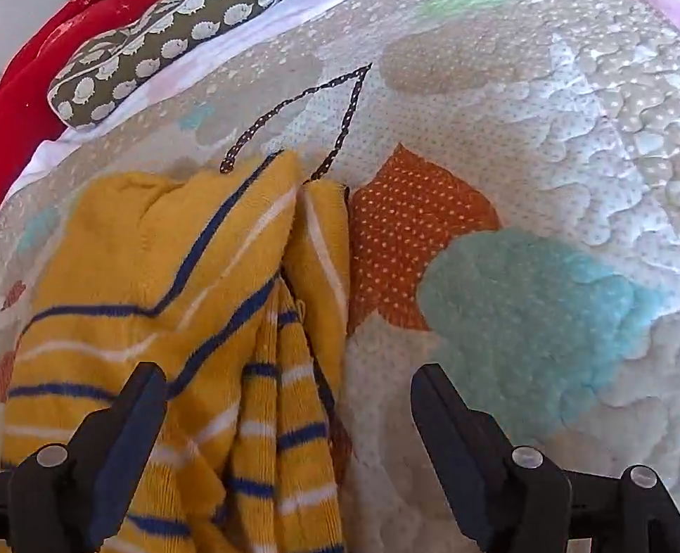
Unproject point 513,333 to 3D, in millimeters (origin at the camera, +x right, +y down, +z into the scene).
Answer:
(63, 21, 146)

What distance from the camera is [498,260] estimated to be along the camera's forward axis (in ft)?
0.536

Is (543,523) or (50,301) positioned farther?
(50,301)

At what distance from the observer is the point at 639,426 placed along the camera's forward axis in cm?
10.8

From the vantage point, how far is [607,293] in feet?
0.440

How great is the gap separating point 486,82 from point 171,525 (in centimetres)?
24.4

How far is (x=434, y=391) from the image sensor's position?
0.324 feet

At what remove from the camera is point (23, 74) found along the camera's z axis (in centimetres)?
62.2

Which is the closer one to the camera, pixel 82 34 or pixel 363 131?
pixel 363 131

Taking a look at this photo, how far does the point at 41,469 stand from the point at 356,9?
41.6cm

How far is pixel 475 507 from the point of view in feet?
0.236

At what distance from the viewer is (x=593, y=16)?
20.1 cm

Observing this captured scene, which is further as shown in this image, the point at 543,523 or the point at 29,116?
the point at 29,116

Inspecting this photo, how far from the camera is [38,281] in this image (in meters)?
0.377

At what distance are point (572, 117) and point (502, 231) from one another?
72mm

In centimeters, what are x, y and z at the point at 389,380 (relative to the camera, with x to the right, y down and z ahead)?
(1.9, 4.0, 16.1)
